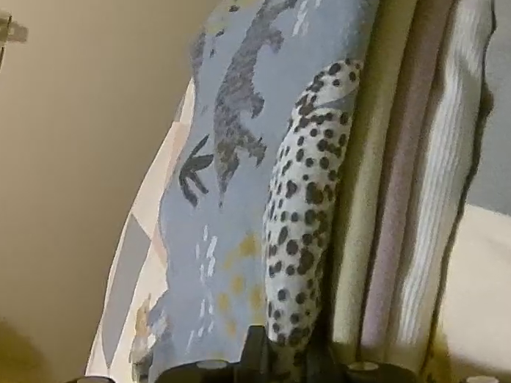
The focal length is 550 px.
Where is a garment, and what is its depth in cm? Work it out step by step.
Location: (453, 110)
Edge pixels: (429, 102), (479, 111)
Span in the image = √((479 - 429)² + (111 - 102)²) = 51 px
Actual span ≈ 1.2 cm
Distance from the camera = focal length × actual span / span in the image = 550 × 1.2 / 51 = 12.9 cm
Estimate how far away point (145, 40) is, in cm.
136.1
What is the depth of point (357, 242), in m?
0.123
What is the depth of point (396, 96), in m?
0.129
